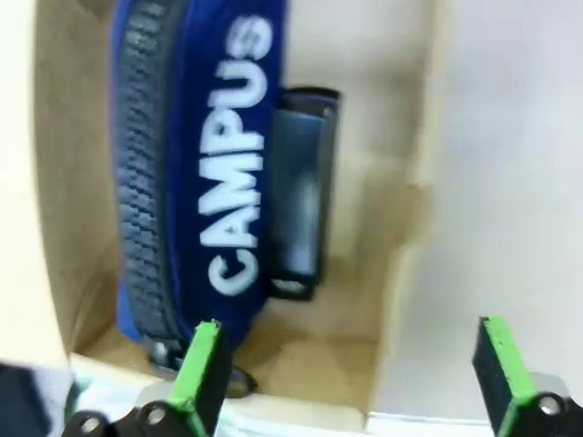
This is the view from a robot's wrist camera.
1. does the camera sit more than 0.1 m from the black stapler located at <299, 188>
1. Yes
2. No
1
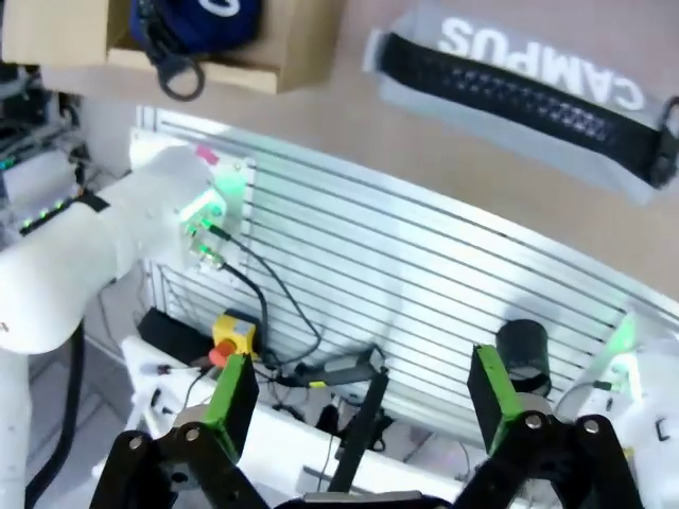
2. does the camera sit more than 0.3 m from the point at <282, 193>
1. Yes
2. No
1
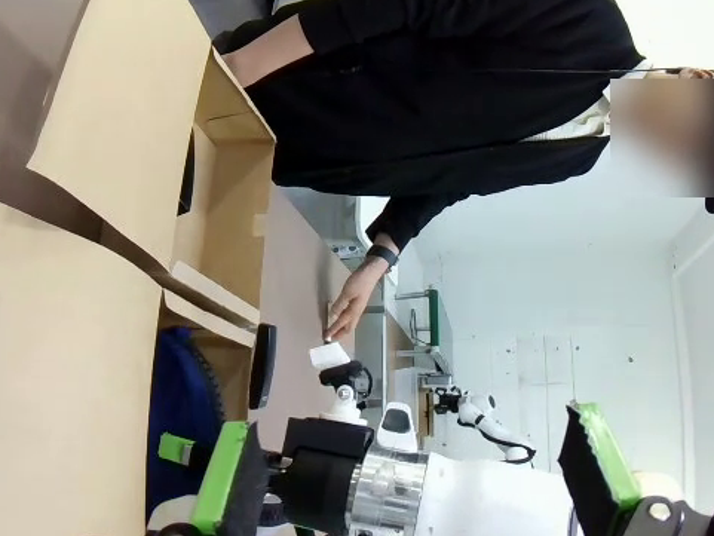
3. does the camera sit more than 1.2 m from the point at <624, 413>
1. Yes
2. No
1
